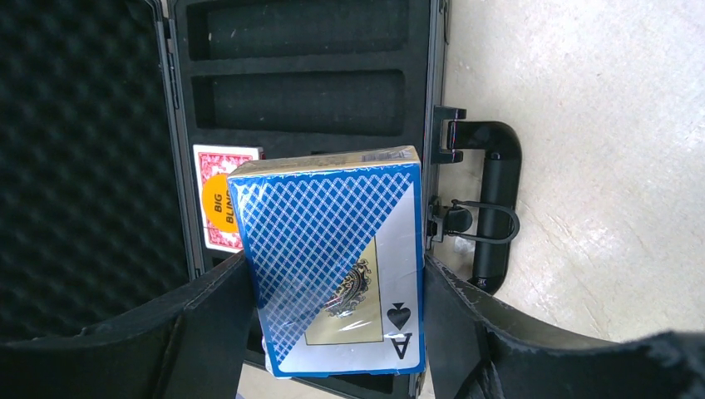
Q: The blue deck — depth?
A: 4.9 inches
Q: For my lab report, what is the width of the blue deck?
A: 2.4 inches
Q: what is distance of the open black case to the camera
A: 10.9 inches
